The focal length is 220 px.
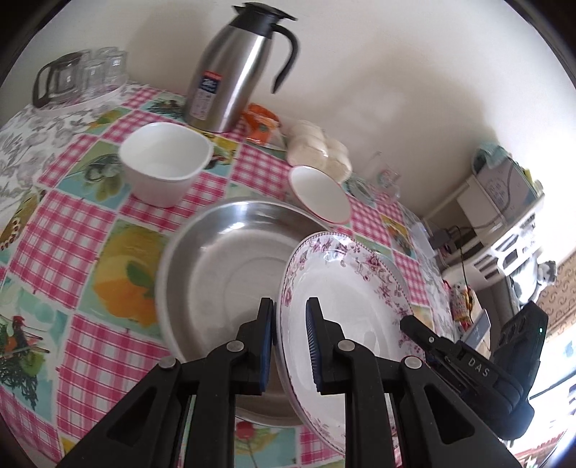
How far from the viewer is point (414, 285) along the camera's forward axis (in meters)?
0.442

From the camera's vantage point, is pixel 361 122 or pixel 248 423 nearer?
pixel 248 423

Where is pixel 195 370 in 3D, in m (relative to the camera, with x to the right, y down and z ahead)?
(-0.034, 0.045, 0.067)

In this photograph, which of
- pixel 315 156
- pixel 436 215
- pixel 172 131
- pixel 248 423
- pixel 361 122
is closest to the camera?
pixel 248 423

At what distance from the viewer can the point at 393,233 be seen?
512 millimetres

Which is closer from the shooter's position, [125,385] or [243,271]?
[125,385]

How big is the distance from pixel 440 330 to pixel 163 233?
58.8cm

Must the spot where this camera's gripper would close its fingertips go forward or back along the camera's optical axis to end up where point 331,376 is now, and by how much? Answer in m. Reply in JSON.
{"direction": "back", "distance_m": 0.064}

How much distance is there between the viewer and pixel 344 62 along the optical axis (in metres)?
0.374

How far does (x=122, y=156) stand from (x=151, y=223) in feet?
0.284

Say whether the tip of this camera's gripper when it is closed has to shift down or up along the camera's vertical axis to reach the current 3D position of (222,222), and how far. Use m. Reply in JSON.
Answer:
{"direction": "up", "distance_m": 0.061}

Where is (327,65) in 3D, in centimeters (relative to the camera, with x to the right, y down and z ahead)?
(9.5, -43.1, 38.6)

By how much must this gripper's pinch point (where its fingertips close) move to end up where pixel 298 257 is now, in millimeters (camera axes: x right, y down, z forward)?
(8, -28, 16)

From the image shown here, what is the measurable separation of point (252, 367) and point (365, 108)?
61.5cm

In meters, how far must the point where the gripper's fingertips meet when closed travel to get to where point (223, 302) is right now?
0.088

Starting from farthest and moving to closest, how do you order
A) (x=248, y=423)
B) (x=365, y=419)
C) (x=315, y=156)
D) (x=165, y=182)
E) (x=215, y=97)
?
1. (x=315, y=156)
2. (x=215, y=97)
3. (x=165, y=182)
4. (x=248, y=423)
5. (x=365, y=419)

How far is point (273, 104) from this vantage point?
0.476 metres

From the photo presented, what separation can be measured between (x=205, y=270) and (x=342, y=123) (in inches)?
20.67

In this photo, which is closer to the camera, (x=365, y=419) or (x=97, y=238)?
(x=365, y=419)

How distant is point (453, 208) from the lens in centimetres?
71.6

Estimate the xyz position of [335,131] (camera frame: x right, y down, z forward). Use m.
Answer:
(0.133, -0.317, 0.535)

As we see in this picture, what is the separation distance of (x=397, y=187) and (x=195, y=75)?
484 millimetres

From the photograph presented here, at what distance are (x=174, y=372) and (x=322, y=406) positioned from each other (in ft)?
0.315

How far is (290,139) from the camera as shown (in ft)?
1.391

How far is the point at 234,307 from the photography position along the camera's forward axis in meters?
0.197

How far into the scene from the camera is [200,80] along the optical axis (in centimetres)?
28.4

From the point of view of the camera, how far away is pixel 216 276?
204mm
